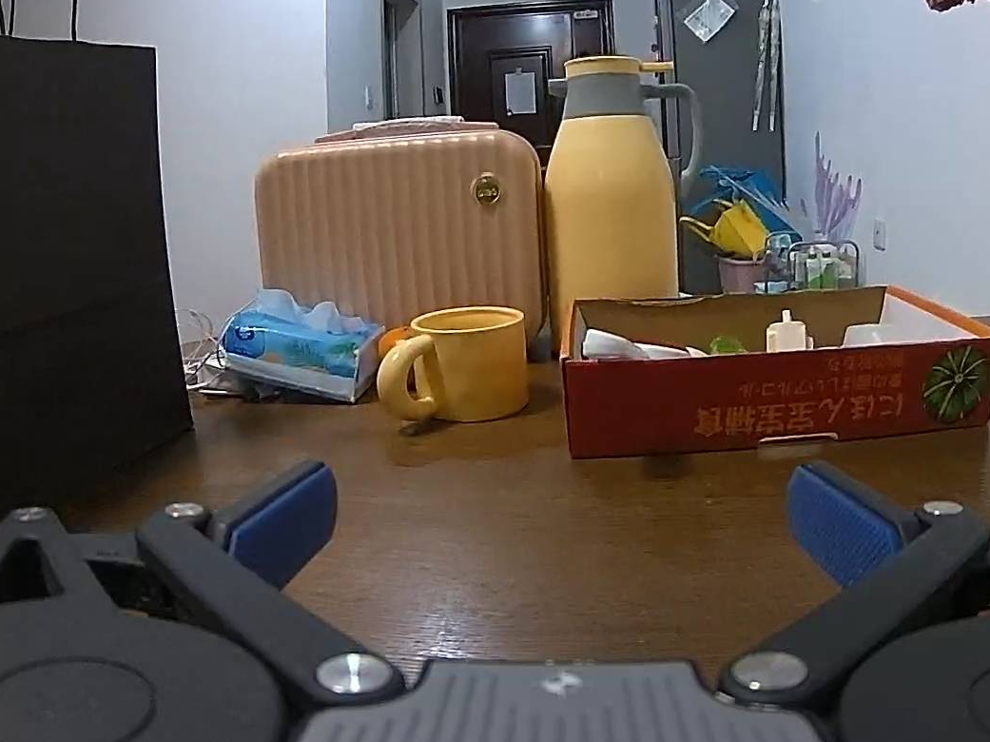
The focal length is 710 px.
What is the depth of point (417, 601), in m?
0.32
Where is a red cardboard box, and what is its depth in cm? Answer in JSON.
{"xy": [778, 410], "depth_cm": 46.8}
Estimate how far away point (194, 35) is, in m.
2.77
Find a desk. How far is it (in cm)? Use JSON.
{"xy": [531, 515], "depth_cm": 40.3}
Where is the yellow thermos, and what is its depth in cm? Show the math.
Location: (611, 191)
Edges: (543, 203), (677, 211)
Size in pixels = sqrt((677 - 543)^2 + (211 - 203)^2) = 134 px
Actual size ≈ 14.0 cm
Distance = focal length * actual size / size in pixels = 710 * 14.0 / 134 = 74.2 cm
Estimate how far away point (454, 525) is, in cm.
39.1
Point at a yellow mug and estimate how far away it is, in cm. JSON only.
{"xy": [469, 364], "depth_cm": 55.5}
